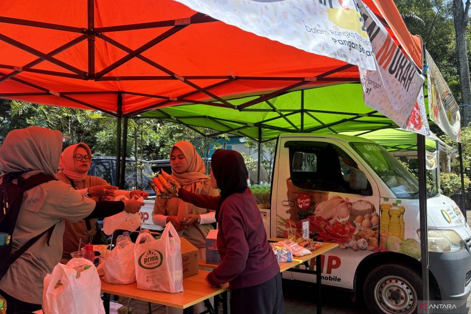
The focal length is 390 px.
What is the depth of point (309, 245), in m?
4.031
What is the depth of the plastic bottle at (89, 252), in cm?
291.0
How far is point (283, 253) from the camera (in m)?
3.475
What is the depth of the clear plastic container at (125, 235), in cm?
298.2
